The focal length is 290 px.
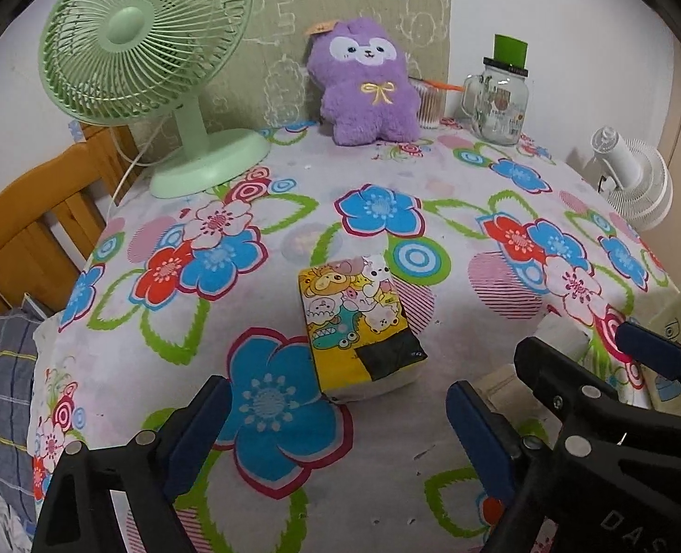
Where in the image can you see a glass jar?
[502,105]

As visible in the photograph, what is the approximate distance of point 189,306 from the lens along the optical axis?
179mm

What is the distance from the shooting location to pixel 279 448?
0.386 feet

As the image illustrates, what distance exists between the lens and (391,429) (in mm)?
123

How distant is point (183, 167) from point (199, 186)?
0.049 metres

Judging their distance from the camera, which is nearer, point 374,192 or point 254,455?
point 254,455

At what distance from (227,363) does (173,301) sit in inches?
2.88

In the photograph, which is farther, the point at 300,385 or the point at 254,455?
the point at 300,385

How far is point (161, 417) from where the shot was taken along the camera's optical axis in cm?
12.5

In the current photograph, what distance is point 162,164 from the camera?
0.322 m

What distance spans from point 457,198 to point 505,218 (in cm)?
5.1

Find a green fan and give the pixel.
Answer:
[143,68]

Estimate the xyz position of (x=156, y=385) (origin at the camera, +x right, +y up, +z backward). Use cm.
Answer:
(-11.2, -6.4, -13.9)

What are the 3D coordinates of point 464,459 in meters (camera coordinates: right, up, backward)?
(0.061, -0.087, -0.109)

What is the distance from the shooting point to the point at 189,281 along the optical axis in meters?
0.196

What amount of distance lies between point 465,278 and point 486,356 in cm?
5.9

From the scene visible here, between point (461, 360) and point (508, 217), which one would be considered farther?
point (508, 217)

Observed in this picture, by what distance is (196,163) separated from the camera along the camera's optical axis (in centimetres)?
30.1

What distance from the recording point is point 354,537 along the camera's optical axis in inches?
3.44
